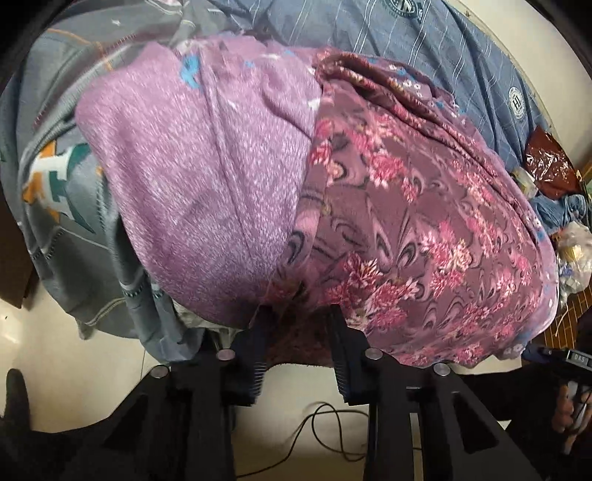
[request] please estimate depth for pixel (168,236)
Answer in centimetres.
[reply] about 16.9cm
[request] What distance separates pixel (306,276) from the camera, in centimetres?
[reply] about 19.3cm
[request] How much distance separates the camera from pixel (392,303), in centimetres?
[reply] about 25.6cm
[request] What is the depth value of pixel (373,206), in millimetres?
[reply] about 210mm
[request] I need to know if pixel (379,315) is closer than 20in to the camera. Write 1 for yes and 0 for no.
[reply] 1
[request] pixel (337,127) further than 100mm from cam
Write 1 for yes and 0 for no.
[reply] 1
